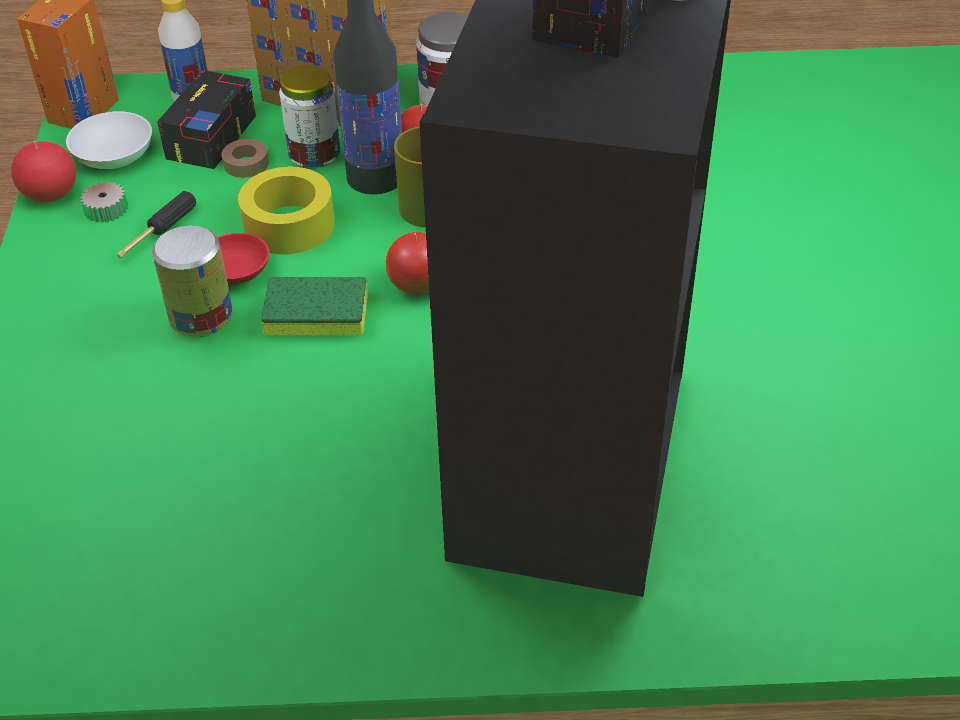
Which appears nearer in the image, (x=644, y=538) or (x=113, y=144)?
(x=644, y=538)

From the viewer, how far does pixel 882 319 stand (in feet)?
5.015

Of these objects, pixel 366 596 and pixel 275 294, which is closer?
pixel 366 596

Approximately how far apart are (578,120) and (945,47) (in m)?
1.200

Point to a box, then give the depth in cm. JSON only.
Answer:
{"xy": [68, 60], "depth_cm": 173.9}

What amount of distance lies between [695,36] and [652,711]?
57.56 inches

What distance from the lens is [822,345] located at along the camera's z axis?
150.0 cm

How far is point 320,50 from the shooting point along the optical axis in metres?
1.741

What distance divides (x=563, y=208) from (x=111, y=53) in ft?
9.843

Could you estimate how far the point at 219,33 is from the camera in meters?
3.727

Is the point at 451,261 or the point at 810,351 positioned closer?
the point at 451,261

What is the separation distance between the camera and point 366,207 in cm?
168.9

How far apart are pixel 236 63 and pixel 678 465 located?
2.568m

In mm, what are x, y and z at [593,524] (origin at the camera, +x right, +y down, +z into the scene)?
(103, 149, 1205)

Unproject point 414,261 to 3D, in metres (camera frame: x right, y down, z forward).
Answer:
(-0.075, -0.112, 1.522)

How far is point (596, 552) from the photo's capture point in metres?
1.232

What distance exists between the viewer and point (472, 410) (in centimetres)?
113.4

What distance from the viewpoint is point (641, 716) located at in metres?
2.202
